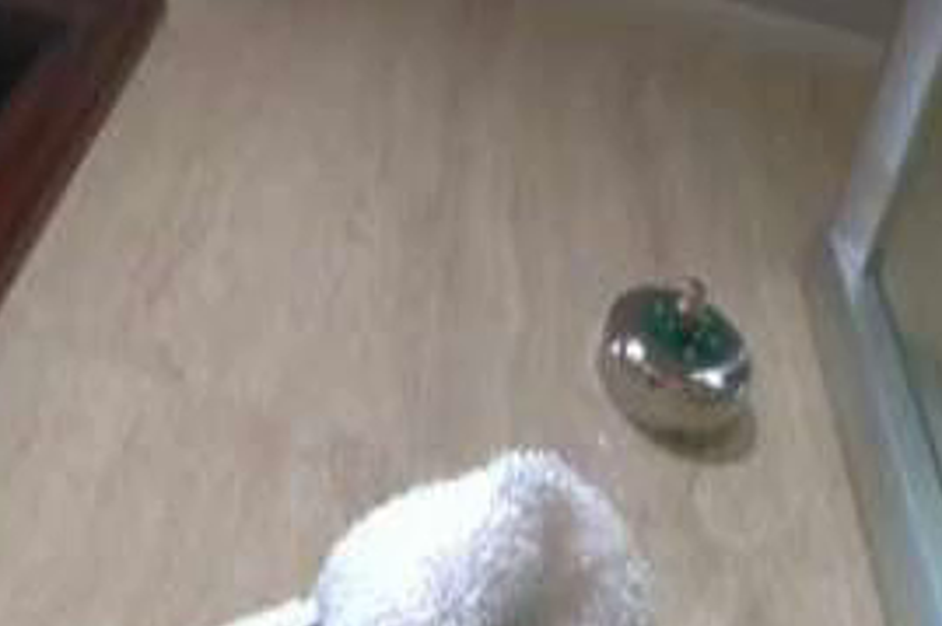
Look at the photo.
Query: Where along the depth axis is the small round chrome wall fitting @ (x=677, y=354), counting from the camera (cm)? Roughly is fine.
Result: 66 cm
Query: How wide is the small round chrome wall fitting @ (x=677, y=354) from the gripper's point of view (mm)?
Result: 84 mm
